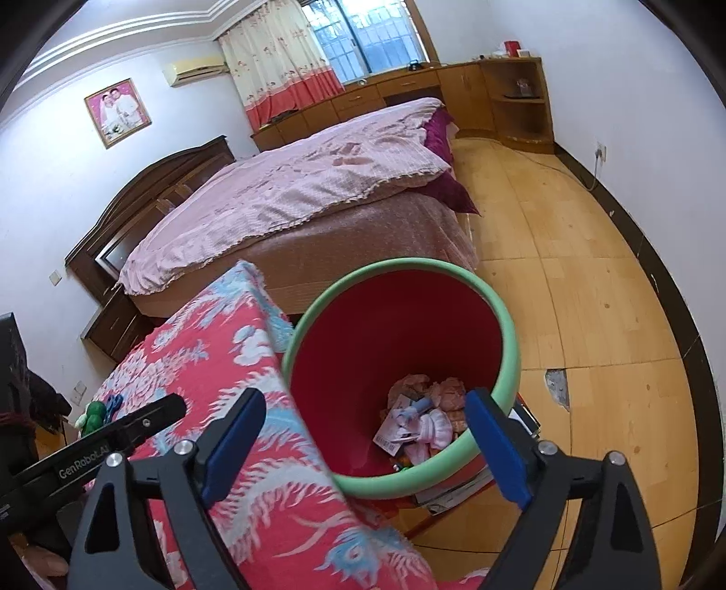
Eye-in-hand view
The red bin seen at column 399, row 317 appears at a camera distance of 13.7 inches.
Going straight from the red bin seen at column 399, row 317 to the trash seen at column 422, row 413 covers 5.6 inches.
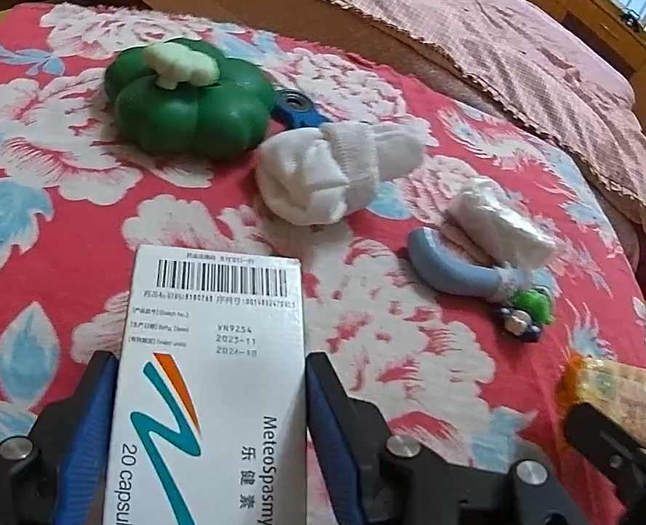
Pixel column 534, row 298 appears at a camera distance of 8.8 inches.
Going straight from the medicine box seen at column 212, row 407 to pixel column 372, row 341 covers 3.9 inches.
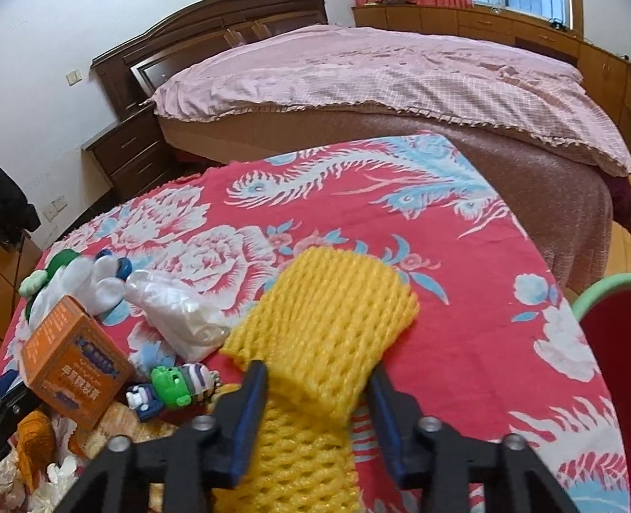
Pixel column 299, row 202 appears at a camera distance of 8.8 inches.
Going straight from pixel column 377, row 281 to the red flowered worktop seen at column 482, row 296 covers 2.5 inches.
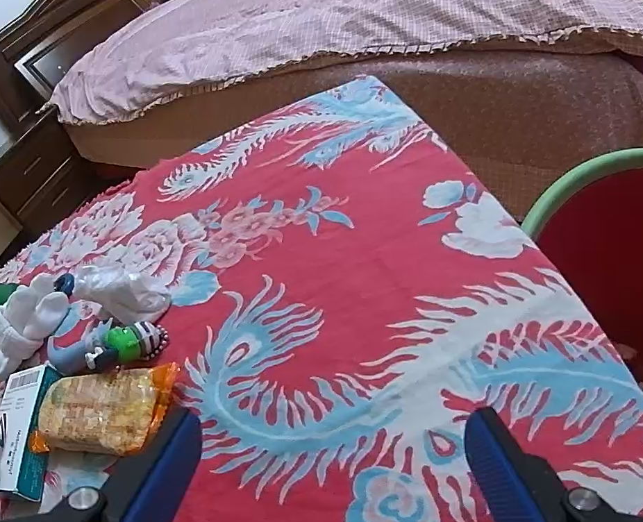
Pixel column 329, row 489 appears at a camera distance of 5.7 inches.
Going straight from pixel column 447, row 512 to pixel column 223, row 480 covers 3.7 inches.
